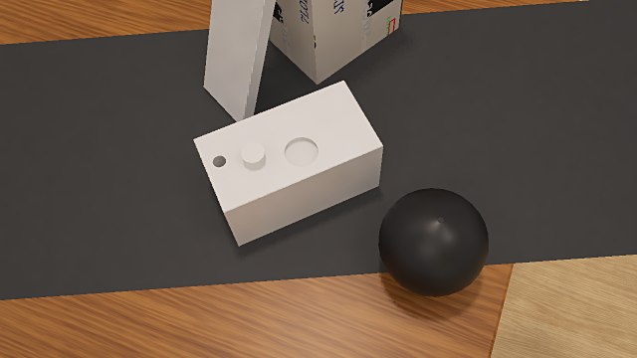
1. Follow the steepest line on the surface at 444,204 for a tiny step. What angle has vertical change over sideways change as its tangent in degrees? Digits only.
21
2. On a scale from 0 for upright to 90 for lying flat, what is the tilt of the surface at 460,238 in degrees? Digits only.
65
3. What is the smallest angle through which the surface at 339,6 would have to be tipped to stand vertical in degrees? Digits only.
0
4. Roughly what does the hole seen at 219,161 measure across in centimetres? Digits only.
0.8
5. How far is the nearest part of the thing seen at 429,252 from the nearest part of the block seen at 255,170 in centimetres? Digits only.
3.0
